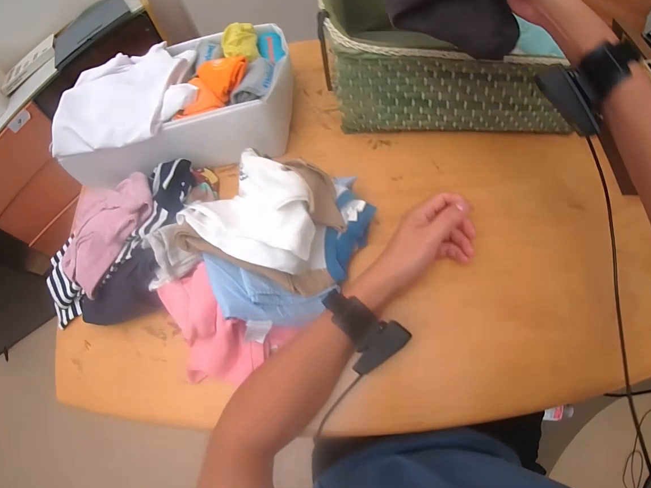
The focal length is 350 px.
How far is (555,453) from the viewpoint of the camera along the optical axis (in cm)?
90.4

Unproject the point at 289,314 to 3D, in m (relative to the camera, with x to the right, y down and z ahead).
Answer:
(-0.040, 0.078, 0.384)

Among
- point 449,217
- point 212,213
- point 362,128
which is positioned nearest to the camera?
point 449,217

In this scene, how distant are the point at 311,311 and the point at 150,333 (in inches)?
9.53

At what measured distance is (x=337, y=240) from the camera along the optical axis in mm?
409

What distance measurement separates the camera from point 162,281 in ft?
1.292

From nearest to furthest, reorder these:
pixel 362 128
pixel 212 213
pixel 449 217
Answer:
pixel 449 217
pixel 212 213
pixel 362 128

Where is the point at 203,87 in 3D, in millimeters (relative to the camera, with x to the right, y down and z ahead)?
(-167, -214, 423)

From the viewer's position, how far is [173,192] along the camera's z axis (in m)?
0.433

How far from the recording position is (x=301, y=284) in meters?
0.387

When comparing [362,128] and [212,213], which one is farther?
[362,128]

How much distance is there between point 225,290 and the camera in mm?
363

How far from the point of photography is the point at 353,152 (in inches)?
19.90

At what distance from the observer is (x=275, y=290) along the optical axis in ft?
1.234

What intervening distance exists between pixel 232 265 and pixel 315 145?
0.786 ft

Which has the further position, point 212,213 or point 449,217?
point 212,213

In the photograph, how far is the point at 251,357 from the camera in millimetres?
399

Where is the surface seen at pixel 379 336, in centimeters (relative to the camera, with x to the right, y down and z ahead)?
(5.8, 10.0, 36.5)

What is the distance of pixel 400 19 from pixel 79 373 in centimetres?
65.2

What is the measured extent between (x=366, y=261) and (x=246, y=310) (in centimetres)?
15.9

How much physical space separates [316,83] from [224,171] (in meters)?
0.221

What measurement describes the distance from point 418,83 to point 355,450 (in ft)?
1.705
